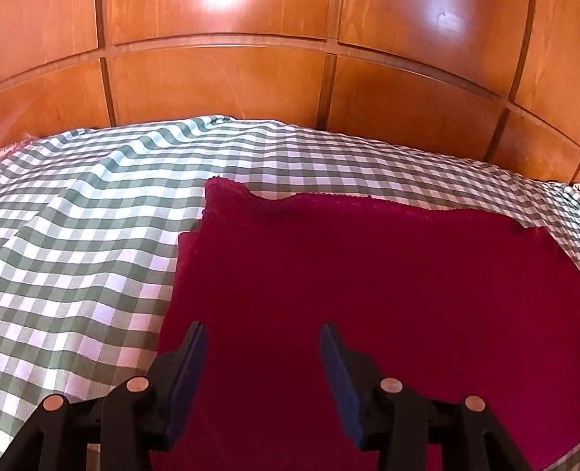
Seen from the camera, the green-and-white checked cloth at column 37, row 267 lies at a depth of 20 cm.
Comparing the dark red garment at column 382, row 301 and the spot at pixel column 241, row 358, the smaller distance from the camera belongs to the spot at pixel column 241, row 358.
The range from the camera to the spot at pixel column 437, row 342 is 17 cm.
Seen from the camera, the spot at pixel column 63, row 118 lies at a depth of 44 cm.
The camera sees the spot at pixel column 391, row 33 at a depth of 39 cm.
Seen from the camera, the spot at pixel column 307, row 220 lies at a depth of 24 cm.
